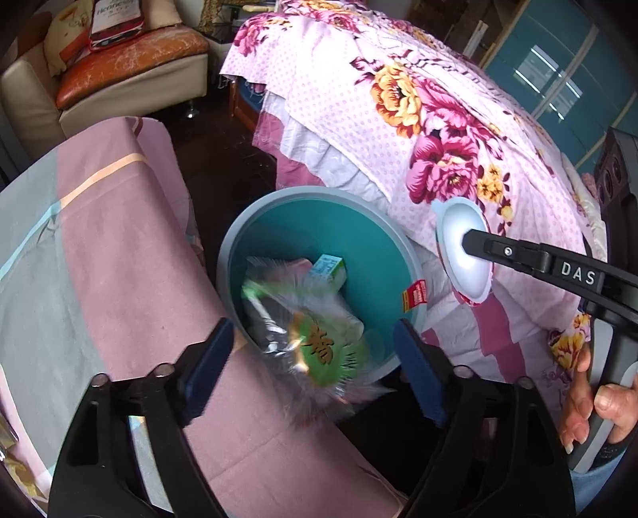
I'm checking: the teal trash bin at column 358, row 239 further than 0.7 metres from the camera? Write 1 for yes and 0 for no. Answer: 0
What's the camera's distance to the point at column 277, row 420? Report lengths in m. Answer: 0.133
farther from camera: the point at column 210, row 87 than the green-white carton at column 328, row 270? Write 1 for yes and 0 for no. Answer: 1
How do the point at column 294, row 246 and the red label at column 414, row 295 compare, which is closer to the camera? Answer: red label at column 414, row 295
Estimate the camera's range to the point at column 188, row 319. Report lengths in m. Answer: 0.147
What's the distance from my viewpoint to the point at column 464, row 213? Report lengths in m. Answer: 0.146
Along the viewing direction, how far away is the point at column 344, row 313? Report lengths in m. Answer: 0.365
